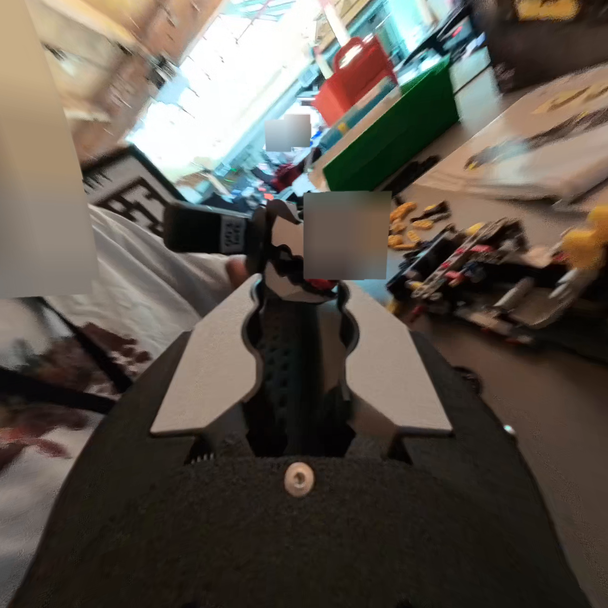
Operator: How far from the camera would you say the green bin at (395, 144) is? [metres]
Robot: Somewhere near 0.497 m.
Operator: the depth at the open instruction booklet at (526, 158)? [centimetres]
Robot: That's 26.3 cm.
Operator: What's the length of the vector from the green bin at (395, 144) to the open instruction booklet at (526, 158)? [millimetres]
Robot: The distance is about 288 mm.
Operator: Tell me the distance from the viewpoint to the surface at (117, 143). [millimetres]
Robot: Around 4445 mm.
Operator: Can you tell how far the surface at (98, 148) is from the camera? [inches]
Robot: Around 172.1 in.
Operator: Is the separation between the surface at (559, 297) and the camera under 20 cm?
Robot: yes
